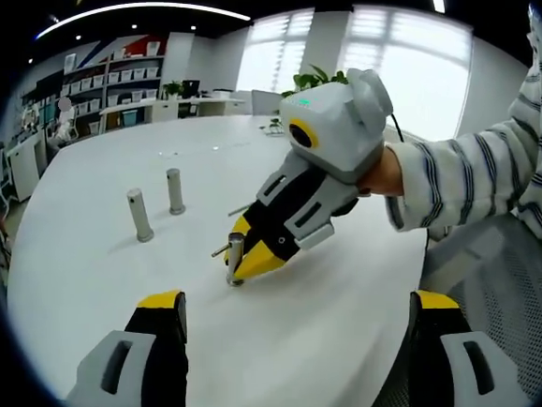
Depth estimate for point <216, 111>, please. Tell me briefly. The camera is 3.11 metres from point <216, 111>.
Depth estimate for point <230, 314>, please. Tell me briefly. The camera is 0.16 metres from point <230, 314>.
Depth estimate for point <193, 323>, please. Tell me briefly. The camera is 0.14 metres from point <193, 323>.
